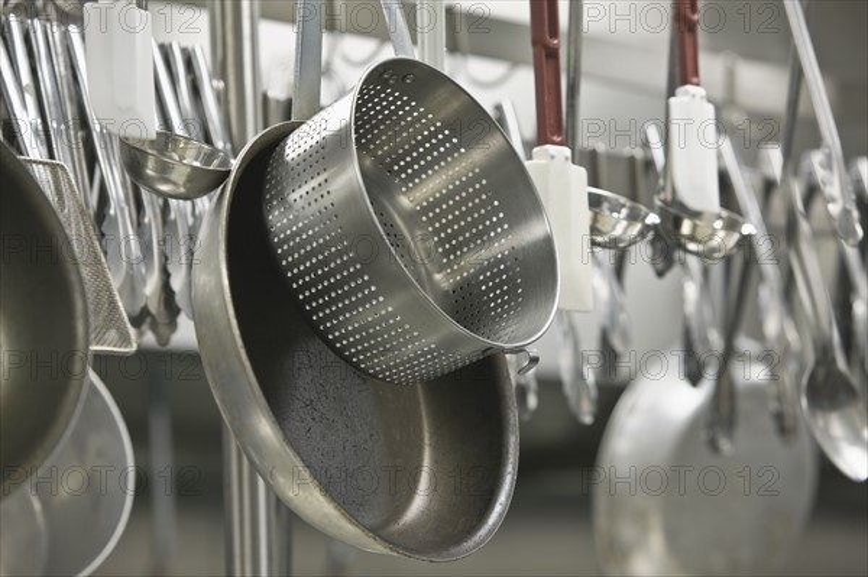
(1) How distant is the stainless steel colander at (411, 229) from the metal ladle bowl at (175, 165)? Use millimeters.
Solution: 205 millimeters
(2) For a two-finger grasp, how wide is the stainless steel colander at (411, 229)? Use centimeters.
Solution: 21.1 centimeters
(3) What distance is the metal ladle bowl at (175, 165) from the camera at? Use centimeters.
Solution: 142.4 centimeters
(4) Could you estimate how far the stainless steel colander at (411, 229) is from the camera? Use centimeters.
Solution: 154.6 centimeters
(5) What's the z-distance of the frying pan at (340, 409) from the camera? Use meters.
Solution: 1.479 meters
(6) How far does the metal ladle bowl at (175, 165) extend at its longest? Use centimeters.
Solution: 7.5 centimeters
